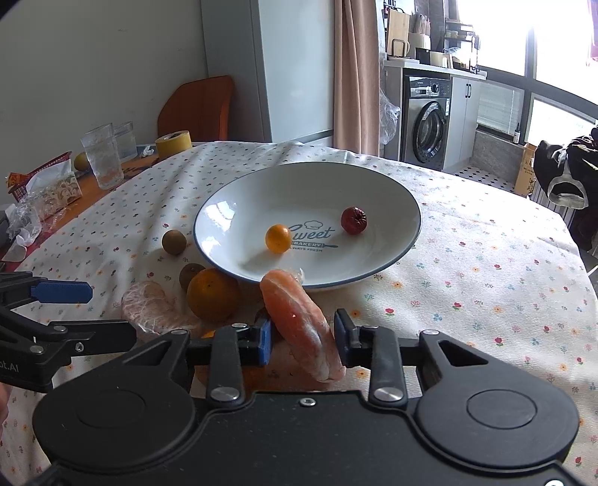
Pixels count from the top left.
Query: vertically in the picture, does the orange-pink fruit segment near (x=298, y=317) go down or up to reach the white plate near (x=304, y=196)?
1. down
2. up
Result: 2
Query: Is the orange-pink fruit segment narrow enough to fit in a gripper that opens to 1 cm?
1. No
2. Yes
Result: 1
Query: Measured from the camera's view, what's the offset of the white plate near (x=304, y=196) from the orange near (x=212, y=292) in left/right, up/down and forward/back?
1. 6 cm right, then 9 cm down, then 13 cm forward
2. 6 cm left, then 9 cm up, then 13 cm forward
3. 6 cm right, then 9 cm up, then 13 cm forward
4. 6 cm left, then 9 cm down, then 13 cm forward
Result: 3
